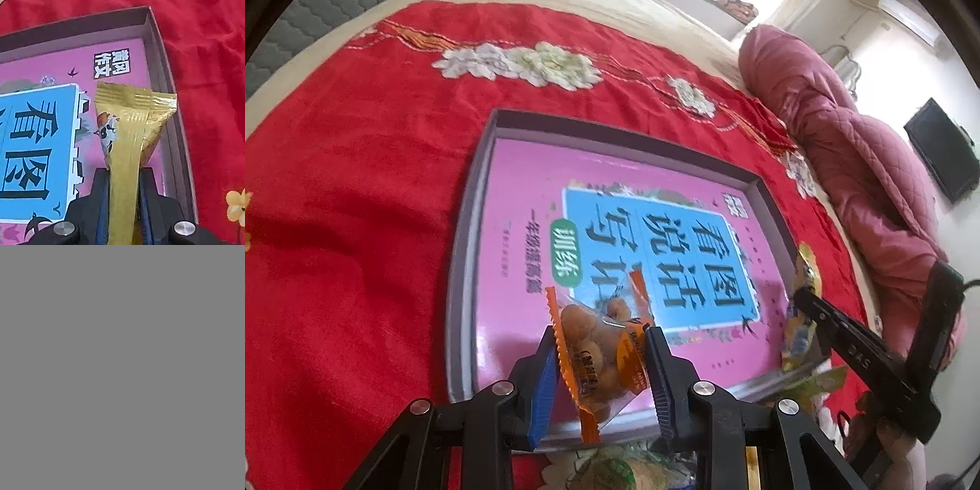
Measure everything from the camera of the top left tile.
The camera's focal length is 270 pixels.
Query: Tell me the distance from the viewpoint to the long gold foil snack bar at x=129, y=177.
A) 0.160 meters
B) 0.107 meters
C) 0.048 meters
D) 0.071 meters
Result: B) 0.107 meters
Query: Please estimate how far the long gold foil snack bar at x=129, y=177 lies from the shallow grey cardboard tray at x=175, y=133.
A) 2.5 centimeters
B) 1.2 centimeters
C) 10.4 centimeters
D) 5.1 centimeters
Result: D) 5.1 centimeters
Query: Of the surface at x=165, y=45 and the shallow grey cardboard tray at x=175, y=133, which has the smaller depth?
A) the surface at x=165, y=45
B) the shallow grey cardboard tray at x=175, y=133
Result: B) the shallow grey cardboard tray at x=175, y=133
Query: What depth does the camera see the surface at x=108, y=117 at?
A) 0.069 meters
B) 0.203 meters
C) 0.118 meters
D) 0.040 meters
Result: C) 0.118 meters
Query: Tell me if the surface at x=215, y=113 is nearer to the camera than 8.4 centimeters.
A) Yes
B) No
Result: B) No
